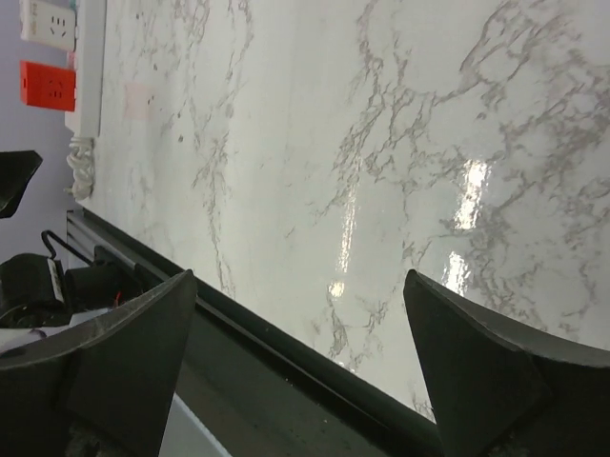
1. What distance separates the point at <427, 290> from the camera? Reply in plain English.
It's 12.3 cm away.
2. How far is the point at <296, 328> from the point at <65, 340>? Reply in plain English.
roughly 21.4 cm
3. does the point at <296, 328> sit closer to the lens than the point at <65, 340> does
Nope
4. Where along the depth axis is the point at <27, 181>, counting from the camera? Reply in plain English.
Close to 33.9 cm.
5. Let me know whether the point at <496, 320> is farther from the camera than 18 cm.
Nope
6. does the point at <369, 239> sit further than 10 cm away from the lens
Yep
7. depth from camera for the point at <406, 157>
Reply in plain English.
I'd say 20.9 cm.
